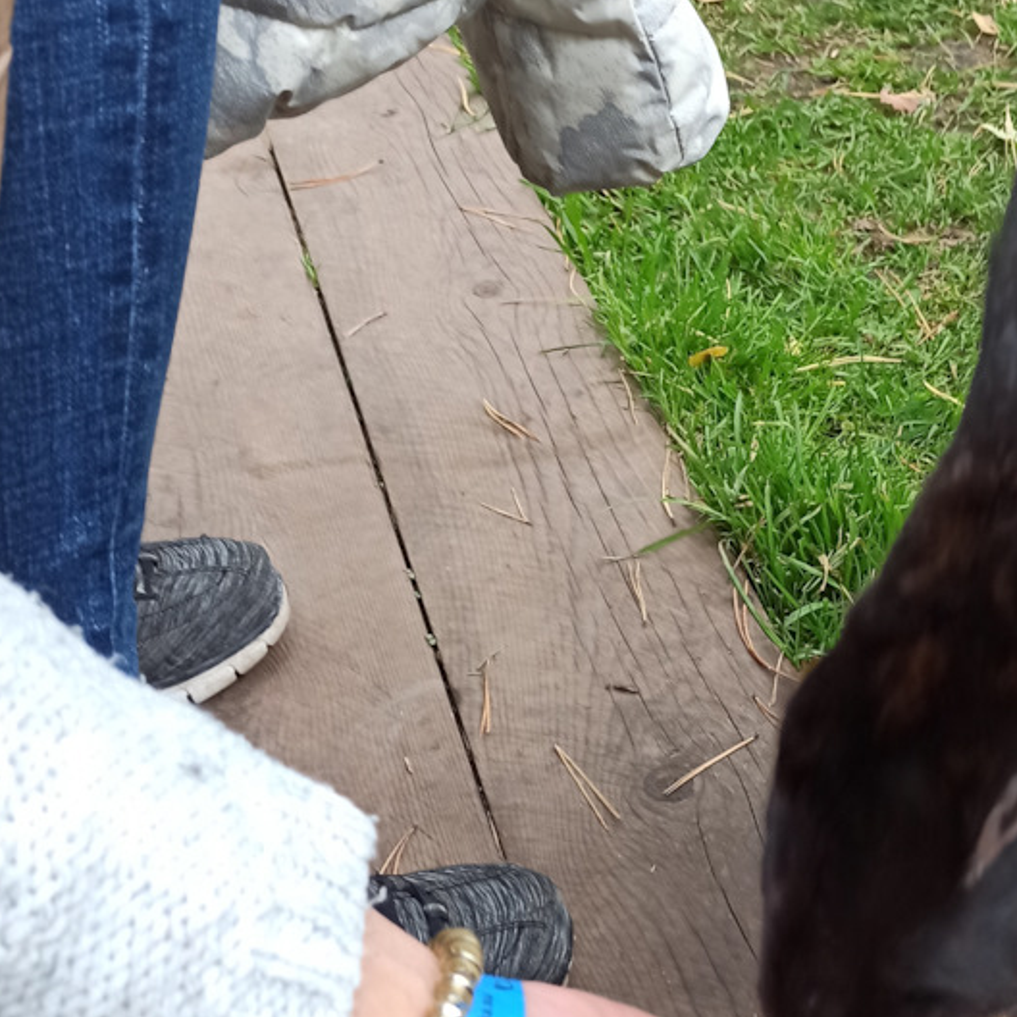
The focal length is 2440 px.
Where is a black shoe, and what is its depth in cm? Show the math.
Location: (488, 912)
Edge pixels: (370, 881), (573, 940)
Apparent span = √((573 - 370)² + (940 - 881)²) = 211 px
Physical span ≈ 6.8 cm
Depth = focal length · physical span / apparent span = 2440 · 6.8 / 211 = 78.6 cm
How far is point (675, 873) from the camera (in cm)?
83.2
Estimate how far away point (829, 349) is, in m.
1.040
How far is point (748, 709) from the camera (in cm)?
88.9
